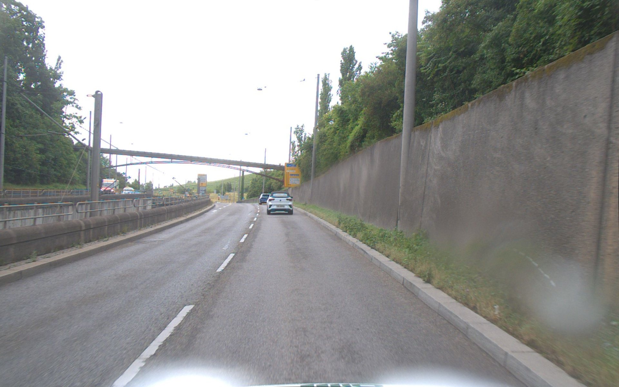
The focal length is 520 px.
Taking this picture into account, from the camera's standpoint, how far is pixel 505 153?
888cm

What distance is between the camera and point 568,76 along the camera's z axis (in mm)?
7123

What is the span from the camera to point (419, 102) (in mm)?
19203

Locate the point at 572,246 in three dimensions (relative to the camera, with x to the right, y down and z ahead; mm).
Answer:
(3223, 671, 6508)

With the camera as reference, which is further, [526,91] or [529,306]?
[526,91]

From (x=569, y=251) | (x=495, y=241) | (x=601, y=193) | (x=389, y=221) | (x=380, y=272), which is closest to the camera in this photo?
(x=601, y=193)

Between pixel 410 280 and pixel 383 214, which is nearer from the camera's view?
pixel 410 280

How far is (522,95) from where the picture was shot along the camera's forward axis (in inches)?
334

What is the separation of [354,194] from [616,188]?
66.2 feet

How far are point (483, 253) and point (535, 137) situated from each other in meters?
2.34

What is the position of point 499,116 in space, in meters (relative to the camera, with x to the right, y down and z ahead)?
(3.31, -1.25, 9.31)

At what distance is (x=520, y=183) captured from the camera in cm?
814

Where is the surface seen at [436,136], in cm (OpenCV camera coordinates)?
(309, -129, 1316)

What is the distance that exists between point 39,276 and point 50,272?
0.40m

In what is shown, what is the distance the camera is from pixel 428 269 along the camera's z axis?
8830 mm

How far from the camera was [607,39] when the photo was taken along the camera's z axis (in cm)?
629

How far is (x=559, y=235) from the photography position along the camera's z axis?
6.86m

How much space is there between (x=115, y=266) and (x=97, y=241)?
342cm

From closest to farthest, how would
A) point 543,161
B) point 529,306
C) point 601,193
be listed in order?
point 529,306 → point 601,193 → point 543,161

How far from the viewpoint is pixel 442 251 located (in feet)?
32.6

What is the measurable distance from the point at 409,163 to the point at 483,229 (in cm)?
643

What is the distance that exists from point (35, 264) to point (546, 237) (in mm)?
9013

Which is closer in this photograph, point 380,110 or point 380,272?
point 380,272
